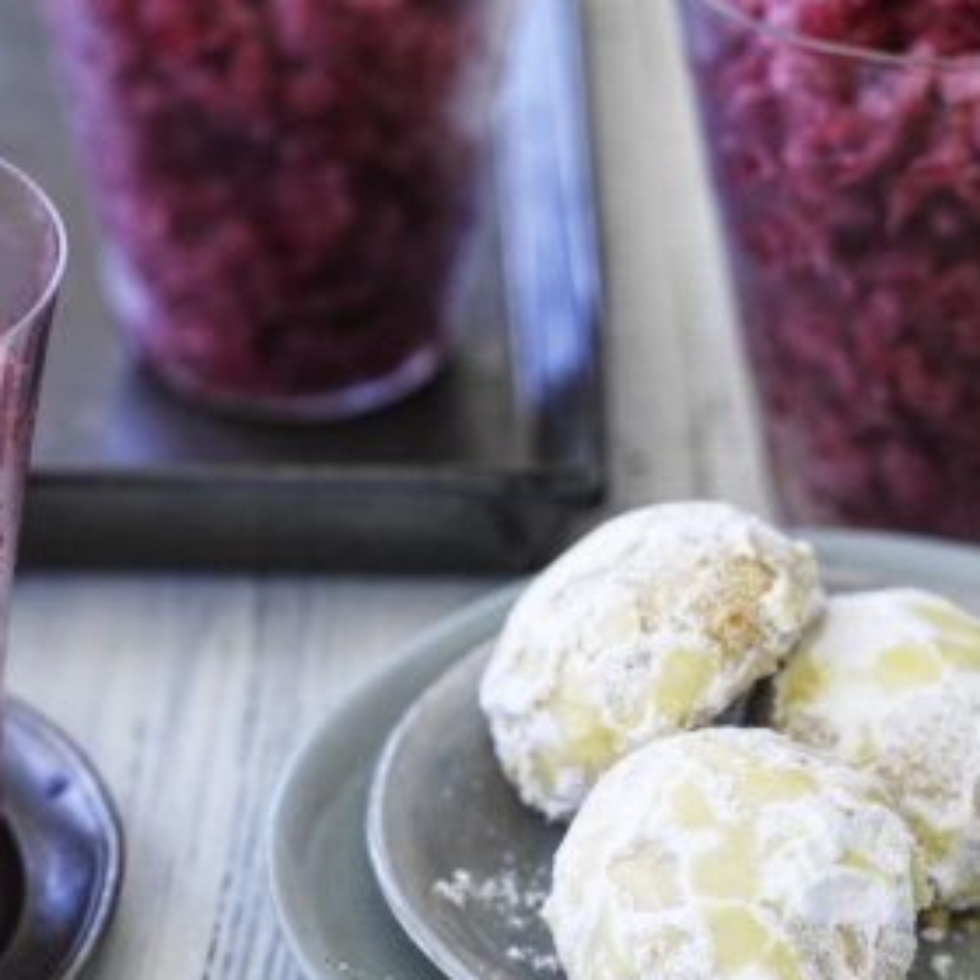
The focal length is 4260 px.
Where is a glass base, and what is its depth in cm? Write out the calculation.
Pixel: (309, 400)
Opposite edges: (152, 379), (446, 365)
Apparent span = √((446 - 152)² + (379 - 365)²) = 294 px
Actual span ≈ 4.6 cm
Distance from the camera = focal length · actual span / apparent span = 4260 · 4.6 / 294 = 66.7 cm
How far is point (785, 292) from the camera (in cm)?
60.6
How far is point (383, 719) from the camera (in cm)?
55.8
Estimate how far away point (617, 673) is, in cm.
52.2
